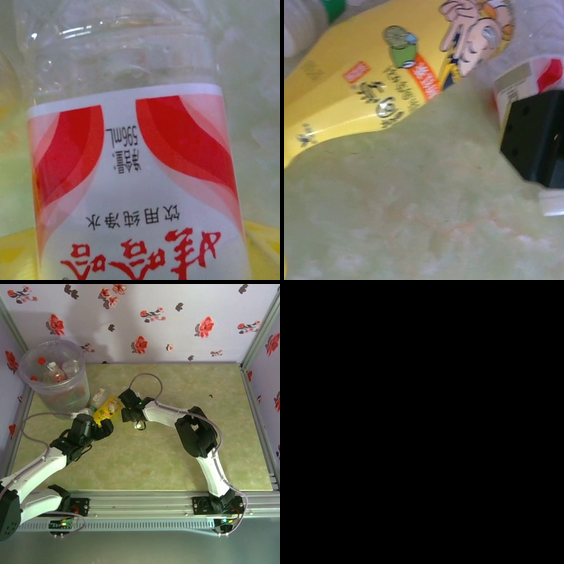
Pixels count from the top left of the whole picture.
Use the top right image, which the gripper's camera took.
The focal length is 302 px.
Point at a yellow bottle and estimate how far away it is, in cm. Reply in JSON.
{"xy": [379, 91], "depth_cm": 16.0}
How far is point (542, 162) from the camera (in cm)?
18.7
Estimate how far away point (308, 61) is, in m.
0.16
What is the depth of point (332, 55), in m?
0.16
